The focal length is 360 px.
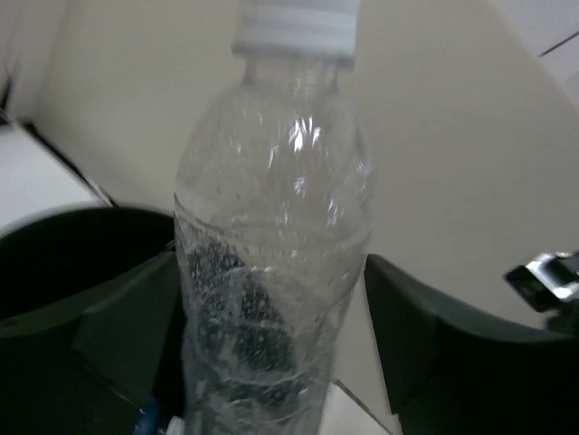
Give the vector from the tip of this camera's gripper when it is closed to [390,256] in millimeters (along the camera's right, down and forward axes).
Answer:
(151, 31, 332)

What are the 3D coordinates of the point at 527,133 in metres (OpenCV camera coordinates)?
(0.247, -0.088, 0.354)

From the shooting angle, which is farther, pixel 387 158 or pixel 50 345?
pixel 387 158

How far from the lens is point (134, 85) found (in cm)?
52.7

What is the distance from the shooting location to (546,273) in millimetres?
274

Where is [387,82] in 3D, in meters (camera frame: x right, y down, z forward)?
(0.114, -0.150, 0.385)

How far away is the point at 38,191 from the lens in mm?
506

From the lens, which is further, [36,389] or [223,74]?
[223,74]

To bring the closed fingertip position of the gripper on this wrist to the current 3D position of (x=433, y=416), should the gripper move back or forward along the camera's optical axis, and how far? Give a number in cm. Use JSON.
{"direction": "back", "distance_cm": 6.9}

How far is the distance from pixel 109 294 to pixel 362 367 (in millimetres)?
579

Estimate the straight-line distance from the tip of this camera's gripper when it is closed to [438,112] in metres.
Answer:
0.32

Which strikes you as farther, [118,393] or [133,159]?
[133,159]

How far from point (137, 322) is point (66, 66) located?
591mm

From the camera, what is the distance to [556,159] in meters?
0.35

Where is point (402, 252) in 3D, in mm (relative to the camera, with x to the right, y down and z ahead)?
(159, 42, 472)

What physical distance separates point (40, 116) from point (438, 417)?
73.5 cm

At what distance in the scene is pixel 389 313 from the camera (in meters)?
0.11

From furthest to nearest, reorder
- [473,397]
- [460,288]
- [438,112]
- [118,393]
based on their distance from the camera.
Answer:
[460,288]
[438,112]
[118,393]
[473,397]

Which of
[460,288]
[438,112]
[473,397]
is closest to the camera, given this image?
[473,397]

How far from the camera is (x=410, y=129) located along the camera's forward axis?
39.7 centimetres

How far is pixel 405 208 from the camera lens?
0.44m

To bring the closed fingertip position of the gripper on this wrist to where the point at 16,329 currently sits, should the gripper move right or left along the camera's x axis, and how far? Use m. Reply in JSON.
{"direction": "left", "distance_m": 0.048}

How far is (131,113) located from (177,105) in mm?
88

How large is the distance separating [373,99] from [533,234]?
23.5 cm

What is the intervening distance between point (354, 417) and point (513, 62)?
0.54 metres

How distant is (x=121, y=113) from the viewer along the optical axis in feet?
1.83

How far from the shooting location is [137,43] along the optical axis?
493mm
